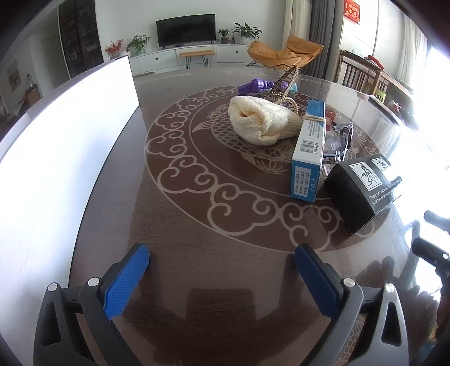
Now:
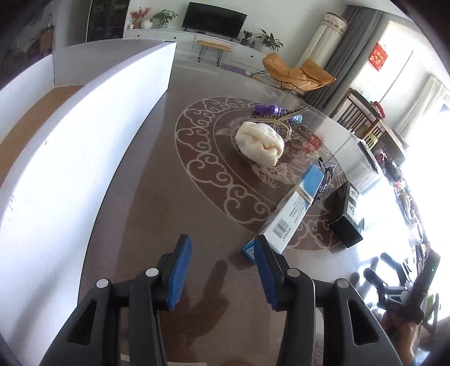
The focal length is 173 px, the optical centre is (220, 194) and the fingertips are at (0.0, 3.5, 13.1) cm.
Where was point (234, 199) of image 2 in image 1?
[222, 204]
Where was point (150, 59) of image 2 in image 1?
[96, 80]
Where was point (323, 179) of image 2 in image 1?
[340, 143]
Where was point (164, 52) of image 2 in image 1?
[115, 68]
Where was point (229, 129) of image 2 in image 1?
[209, 121]
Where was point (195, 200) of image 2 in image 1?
[168, 219]
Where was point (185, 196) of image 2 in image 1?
[156, 216]
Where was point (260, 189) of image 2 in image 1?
[258, 181]
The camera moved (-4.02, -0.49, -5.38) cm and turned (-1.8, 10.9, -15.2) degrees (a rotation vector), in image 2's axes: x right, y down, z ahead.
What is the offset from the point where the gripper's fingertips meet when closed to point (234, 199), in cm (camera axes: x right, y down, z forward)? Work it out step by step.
In image 1: (222, 204)
Lens distortion: small
Corrected for the turn = (222, 204) rotated by (1.8, -10.9, 15.2) degrees = (187, 195)
Parallax in x = 187 - 234 = -47 px
Pixels from centre = 187 - 220 = -33 px
Depth = (focal length * move right - pixels from centre * move ahead) / parallax = (173 * (-4.02) - (-33) * (-5.38)) / (-47) = (-695.46 - 177.54) / (-47) = -873 / (-47) = 18.6 cm
Right of the camera = (x - centre x) * depth / focal length = (234 - 220) * 18.6 / 173 = 1.5 cm
Down from the camera = (y - centre y) * depth / focal length = (199 - 194) * 18.6 / 173 = 0.5 cm
Offset = (right, down, depth) - fingertips = (1.5, 0.5, 18.6) - (0.0, 3.5, 13.1) = (1.5, -3.0, 5.5) cm
Would closing now pinch that exact spot? no
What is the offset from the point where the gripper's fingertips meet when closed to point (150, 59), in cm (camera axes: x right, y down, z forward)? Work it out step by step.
In image 1: (96, 80)
Lens distortion: too large to triangulate
Estimated depth: about 14.8 cm
Right of the camera: about -8.4 cm
Down from the camera: about -16.2 cm
Offset = (right, down, depth) - fingertips = (-8.4, -16.2, 14.8) - (0.0, 3.5, 13.1) = (-8.4, -19.7, 1.7) cm
Would closing now pinch that exact spot? no
